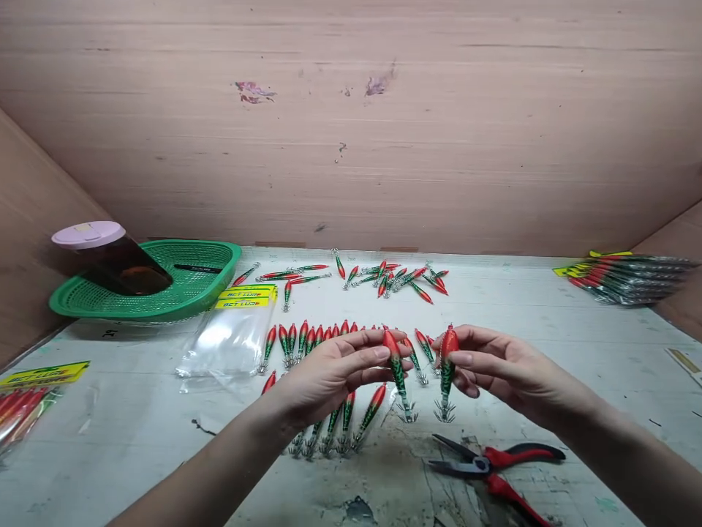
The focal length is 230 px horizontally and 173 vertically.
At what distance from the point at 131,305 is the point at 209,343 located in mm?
255

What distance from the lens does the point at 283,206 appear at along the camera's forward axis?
47.7 cm

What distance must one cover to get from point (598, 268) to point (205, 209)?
905mm

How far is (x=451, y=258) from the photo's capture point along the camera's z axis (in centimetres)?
58.6

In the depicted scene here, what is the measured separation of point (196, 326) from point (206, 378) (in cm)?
14.1

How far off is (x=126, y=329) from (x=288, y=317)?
307 mm

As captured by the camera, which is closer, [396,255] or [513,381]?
[513,381]

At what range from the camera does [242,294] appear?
1.601ft

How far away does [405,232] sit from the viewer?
520 mm

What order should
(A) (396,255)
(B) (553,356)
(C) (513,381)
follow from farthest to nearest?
(A) (396,255), (B) (553,356), (C) (513,381)

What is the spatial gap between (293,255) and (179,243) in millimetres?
263

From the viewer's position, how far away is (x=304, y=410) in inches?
7.46

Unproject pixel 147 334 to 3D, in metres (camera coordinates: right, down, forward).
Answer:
(-0.380, 0.177, 0.435)

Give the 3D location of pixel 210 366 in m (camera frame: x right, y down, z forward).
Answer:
(-0.220, 0.214, 0.365)

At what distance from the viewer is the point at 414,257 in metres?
0.582

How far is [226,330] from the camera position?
409 mm

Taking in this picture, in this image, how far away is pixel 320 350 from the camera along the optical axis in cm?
22.7

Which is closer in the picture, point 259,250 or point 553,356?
point 553,356

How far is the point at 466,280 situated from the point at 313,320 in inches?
15.09

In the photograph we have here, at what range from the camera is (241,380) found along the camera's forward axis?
13.86 inches

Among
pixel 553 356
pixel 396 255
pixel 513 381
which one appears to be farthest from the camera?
pixel 396 255

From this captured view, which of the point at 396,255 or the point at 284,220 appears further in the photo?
the point at 396,255

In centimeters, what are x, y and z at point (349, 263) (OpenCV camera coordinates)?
(-0.4, -0.1, 60.0)
